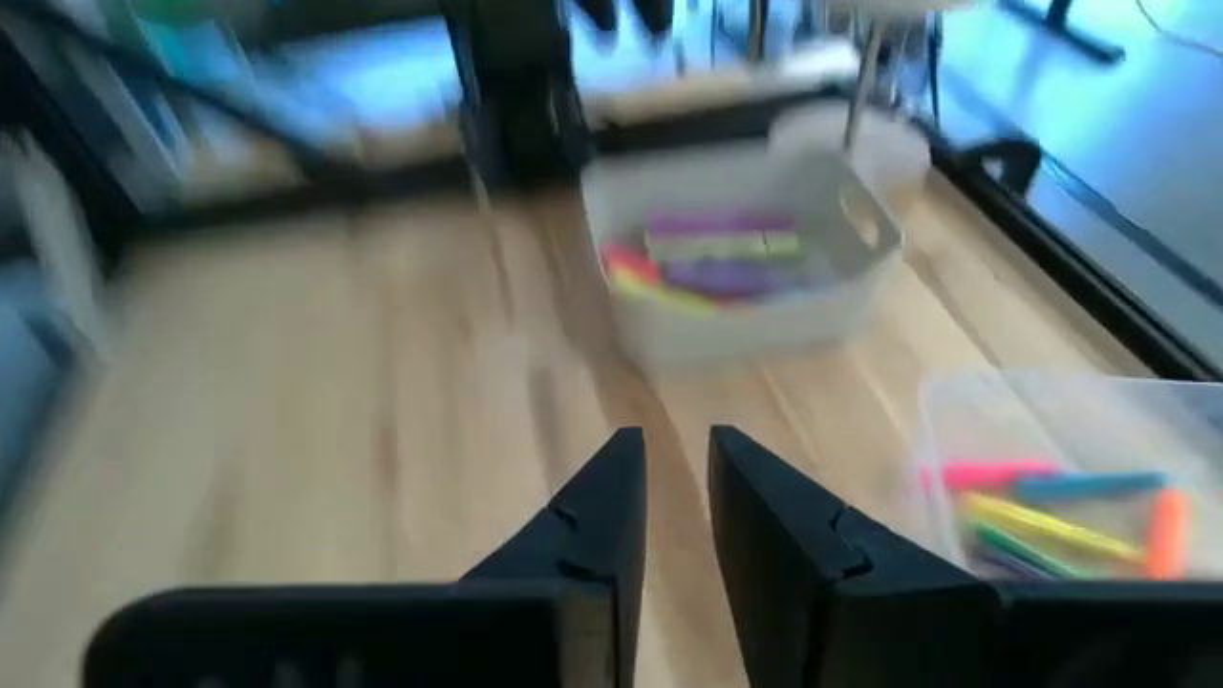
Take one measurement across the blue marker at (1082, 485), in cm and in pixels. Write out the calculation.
Actual span ≈ 8.9 cm
Edges: (1013, 490), (1166, 480)
Span in the image = √((1166 - 1013)² + (490 - 480)²) = 153 px
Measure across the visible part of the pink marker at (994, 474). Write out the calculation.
Actual span ≈ 5.8 cm
Edges: (943, 474), (1050, 474)
Span in the image = 1050 - 943 = 107 px
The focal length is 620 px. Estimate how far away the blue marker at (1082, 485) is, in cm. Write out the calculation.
Depth = focal length · actual span / span in the image = 620 · 8.9 / 153 = 36.1 cm
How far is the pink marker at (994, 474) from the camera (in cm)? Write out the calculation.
Depth = focal length · actual span / span in the image = 620 · 5.8 / 107 = 33.6 cm
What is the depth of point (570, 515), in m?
0.072
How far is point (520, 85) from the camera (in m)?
0.525
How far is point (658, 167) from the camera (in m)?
0.463
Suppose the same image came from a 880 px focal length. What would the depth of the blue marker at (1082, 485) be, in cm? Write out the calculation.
Depth = focal length · actual span / span in the image = 880 · 8.9 / 153 = 51.2 cm
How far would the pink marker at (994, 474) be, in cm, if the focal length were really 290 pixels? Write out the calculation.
Depth = focal length · actual span / span in the image = 290 · 5.8 / 107 = 15.7 cm
